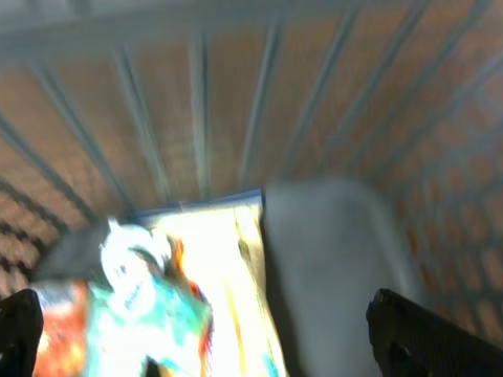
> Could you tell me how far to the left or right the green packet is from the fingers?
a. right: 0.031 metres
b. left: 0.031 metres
b. left: 0.031 metres
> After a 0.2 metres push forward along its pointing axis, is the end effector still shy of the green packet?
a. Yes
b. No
b. No
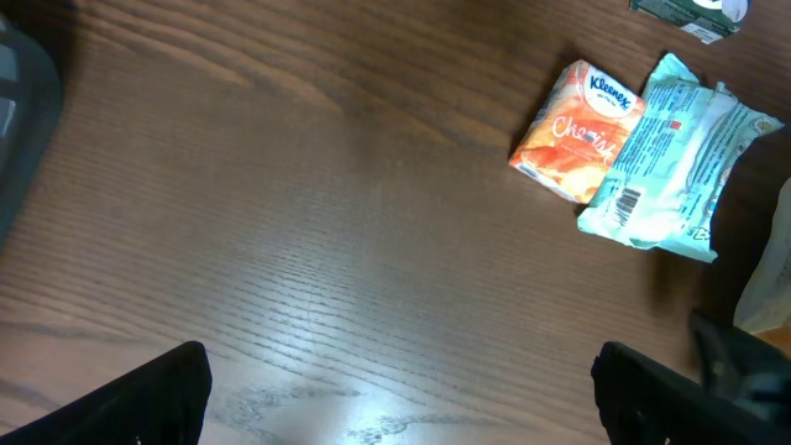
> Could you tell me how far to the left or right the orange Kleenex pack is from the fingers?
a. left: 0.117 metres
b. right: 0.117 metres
b. right: 0.117 metres
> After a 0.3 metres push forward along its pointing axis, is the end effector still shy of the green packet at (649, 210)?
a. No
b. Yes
a. No
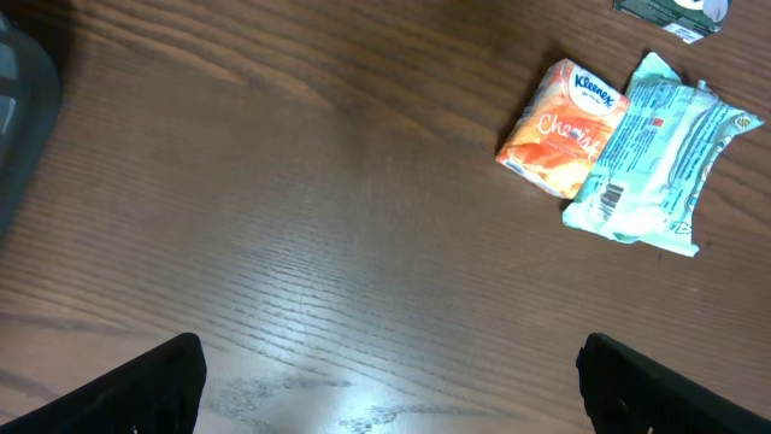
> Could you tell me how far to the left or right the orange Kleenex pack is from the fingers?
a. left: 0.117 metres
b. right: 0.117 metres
b. right: 0.117 metres
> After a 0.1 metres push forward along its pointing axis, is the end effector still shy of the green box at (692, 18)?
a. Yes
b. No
a. Yes
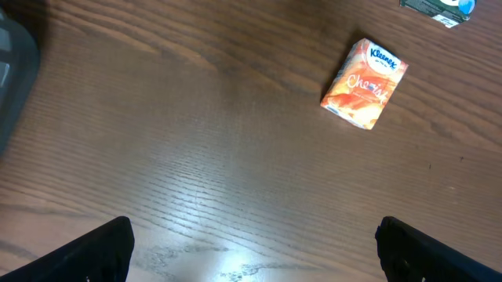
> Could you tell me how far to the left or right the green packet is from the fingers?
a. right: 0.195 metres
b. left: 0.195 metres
a. right: 0.195 metres
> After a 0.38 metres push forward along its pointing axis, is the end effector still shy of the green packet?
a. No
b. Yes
a. No
